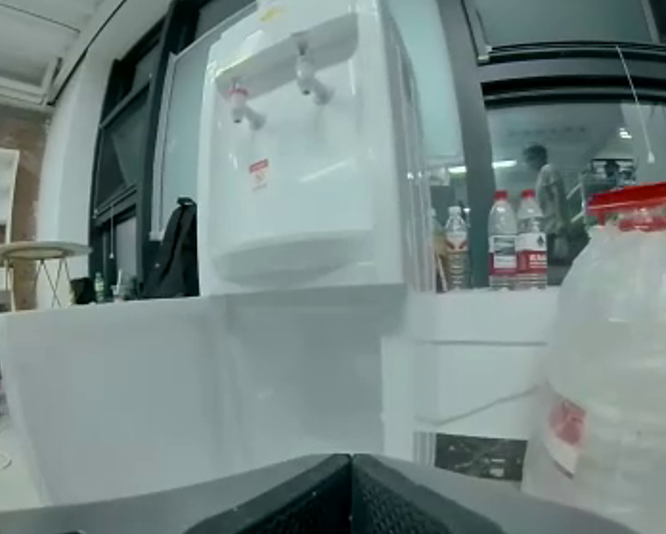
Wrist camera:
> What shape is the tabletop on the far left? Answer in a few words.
Round and flat
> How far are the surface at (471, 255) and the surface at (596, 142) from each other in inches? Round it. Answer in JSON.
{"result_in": 24}
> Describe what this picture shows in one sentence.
A robot gripper's wide-angle view of a white water dispenser by some windows, with plastic bottles on the right and a large clear jug with a red lid nearby.
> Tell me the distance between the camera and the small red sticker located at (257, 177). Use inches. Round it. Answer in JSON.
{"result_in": 16}
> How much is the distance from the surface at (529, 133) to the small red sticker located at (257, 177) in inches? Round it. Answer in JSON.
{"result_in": 35}
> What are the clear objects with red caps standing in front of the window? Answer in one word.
Bottles
